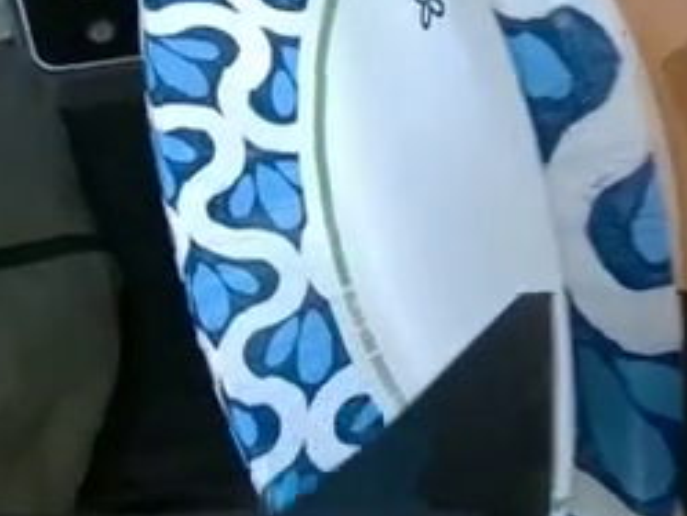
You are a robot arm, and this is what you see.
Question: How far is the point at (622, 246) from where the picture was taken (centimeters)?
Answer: roughly 8.7 cm

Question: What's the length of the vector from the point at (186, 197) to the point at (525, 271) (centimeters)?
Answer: roughly 9.5 cm

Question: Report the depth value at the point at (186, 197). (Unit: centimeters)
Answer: roughly 21.9 cm

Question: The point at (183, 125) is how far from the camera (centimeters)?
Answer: roughly 21.5 cm

